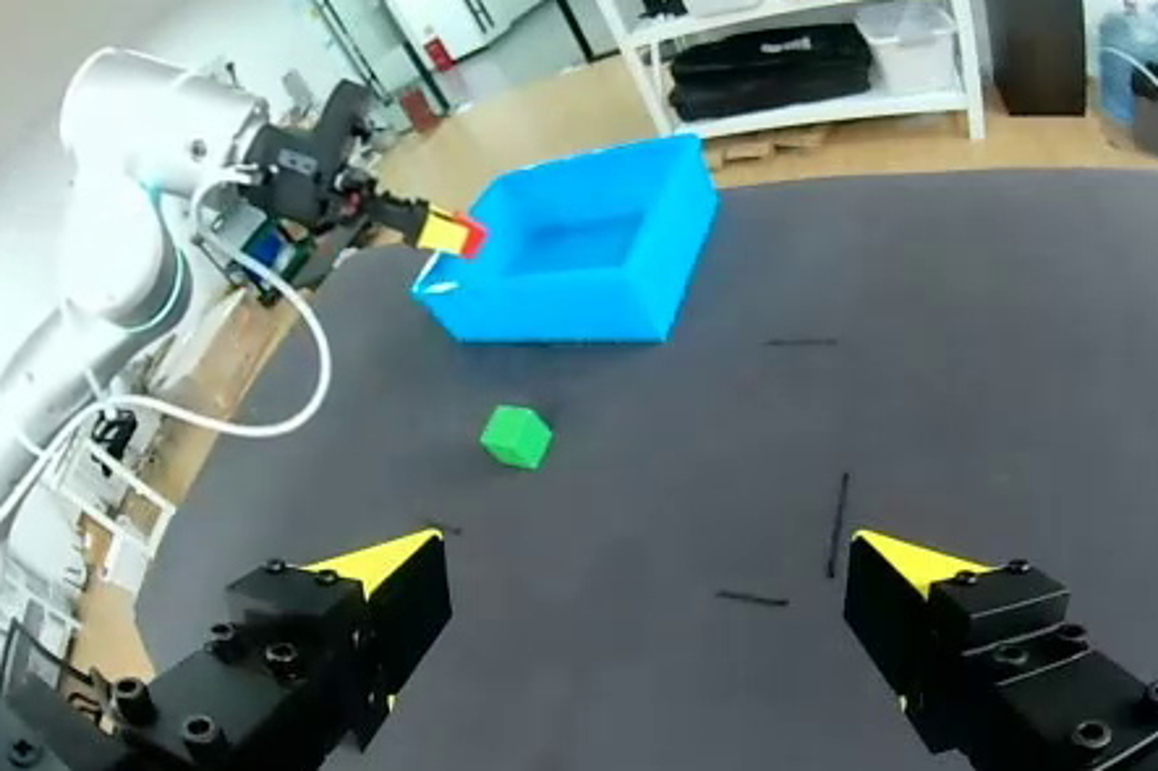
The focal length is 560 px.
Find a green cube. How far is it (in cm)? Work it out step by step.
Pixel: (518, 435)
Edges: (488, 422), (547, 451)
Apparent size = √((547 - 488)² + (451 - 422)²) = 66 px
True size ≈ 4.4 cm
Distance from the camera = focal length · true size / apparent size = 560 · 4.4 / 66 = 37.3 cm
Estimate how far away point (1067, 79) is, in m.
1.318
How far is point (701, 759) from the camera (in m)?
0.204
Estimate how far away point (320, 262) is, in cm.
275.9
